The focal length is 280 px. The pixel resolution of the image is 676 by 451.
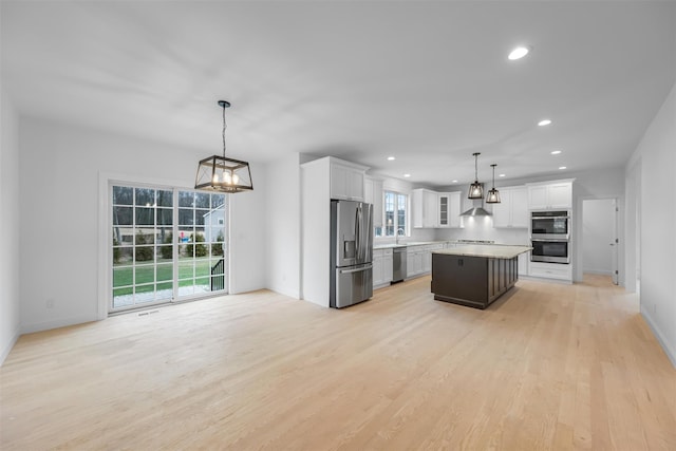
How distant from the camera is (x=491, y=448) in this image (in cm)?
177

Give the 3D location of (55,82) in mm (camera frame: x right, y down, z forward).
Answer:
(-2752, -1389, 2725)

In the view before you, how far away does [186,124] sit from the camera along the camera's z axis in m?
3.74

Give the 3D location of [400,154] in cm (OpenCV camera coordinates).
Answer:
(120, -135, 534)

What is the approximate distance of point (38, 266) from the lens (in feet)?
12.1

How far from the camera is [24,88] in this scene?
9.27 feet

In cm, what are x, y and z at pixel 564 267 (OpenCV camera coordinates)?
(537, 100, 663)

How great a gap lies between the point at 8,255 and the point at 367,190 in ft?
18.7

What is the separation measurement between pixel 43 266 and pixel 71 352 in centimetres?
144

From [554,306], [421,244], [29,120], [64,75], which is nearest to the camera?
[64,75]

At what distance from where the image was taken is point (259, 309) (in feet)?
15.2

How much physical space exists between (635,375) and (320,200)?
14.0 feet

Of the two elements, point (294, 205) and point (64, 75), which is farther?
point (294, 205)

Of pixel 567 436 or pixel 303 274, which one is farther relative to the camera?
pixel 303 274

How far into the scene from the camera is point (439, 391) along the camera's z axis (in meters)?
2.38

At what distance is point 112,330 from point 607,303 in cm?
794

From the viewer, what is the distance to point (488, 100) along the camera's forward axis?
10.1ft

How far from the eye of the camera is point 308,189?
516cm

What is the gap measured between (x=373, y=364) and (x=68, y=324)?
13.9ft

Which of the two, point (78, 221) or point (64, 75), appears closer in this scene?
point (64, 75)

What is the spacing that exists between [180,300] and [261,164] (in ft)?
10.1

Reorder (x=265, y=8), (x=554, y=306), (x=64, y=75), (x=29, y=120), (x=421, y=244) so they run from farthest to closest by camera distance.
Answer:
(x=421, y=244) → (x=554, y=306) → (x=29, y=120) → (x=64, y=75) → (x=265, y=8)

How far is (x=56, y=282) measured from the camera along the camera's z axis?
3816mm
